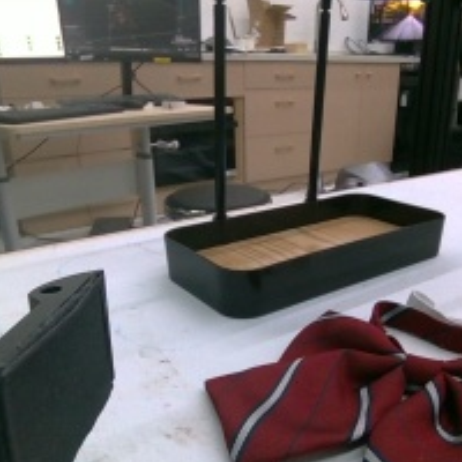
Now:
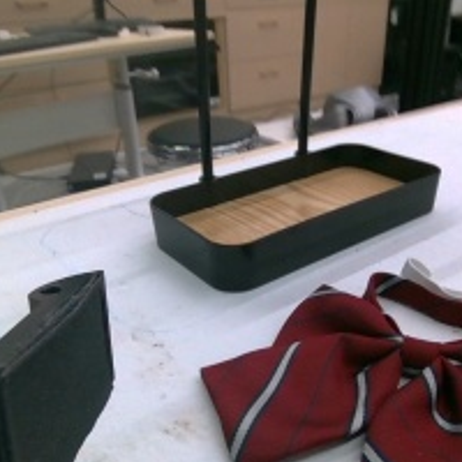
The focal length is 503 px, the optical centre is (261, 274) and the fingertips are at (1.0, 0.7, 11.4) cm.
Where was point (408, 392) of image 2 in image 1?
[411, 404]
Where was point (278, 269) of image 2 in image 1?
[285, 299]
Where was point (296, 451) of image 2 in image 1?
[297, 454]
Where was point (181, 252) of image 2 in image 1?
[191, 282]
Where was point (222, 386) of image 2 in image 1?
[226, 396]
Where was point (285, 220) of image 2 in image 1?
[293, 256]
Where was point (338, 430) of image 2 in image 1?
[339, 436]
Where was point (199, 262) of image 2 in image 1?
[209, 289]
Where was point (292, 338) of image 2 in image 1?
[296, 355]
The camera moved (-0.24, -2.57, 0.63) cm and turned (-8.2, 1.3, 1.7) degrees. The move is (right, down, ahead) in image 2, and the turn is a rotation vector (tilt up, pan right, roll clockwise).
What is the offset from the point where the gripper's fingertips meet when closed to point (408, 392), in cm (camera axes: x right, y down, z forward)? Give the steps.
Same point in image 1: (411, 404)
Lens distortion: small
With the camera's turn undone = (411, 404) rotated by (8.2, -1.3, -1.7) degrees = (398, 325)
Shift in y = 325 - 392 = -67 px
Pixels from centre = 325 - 274 = 51 px
Depth = (focal length · move down - pixels from centre · move ahead) / shift = (503 · (-2.57) - 51 · 0.63) / (-67) = (-1292.71 - 32.13) / (-67) = -1324.84 / (-67) = 19.8 cm
Right of the camera = (x - centre x) · depth / focal length = (408 - 261) · 19.8 / 503 = 5.8 cm
Down from the camera = (y - centre y) · depth / focal length = (392 - 274) · 19.8 / 503 = 4.6 cm
Offset = (right, down, depth) - fingertips = (5.8, 4.6, 19.8) - (1.0, 0.7, 11.4) = (4.8, 3.9, 8.4) cm
Is that point where the fingertips would close? no
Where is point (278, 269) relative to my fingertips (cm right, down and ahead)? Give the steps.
Same point in image 1: (285, 299)
Lens distortion: small
With the camera's turn undone = (285, 299) rotated by (8.2, -1.3, -1.7) degrees = (273, 226)
Shift in y = 226 - 269 = -43 px
Pixels from centre = 226 - 274 = -48 px
Depth = (focal length · move down - pixels from centre · move ahead) / shift = (503 · (-2.57) - (-48) · 0.63) / (-43) = (-1292.71 - (-30.24)) / (-43) = -1262.47 / (-43) = 29.4 cm
Right of the camera = (x - centre x) · depth / focal length = (278 - 261) · 29.4 / 503 = 1.0 cm
Down from the camera = (y - centre y) · depth / focal length = (269 - 274) · 29.4 / 503 = -0.3 cm
Offset = (right, down, depth) - fingertips = (1.0, -0.3, 29.4) - (1.0, 0.7, 11.4) = (0.0, -1.0, 18.0) cm
Is that point where the fingertips would close? no
